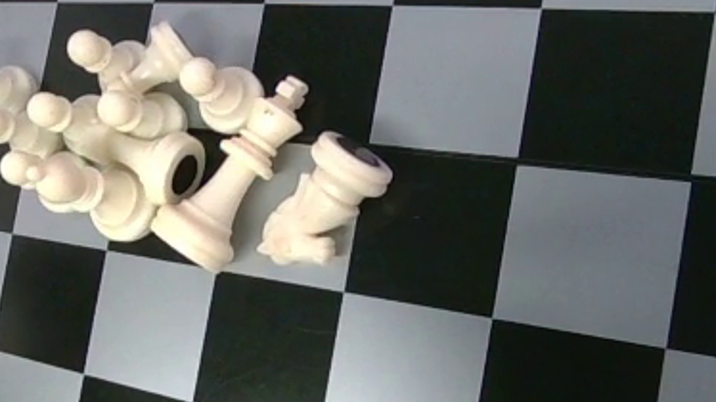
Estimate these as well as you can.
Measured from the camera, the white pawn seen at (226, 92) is 17 centimetres away.
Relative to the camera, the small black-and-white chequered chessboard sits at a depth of 15 centimetres.
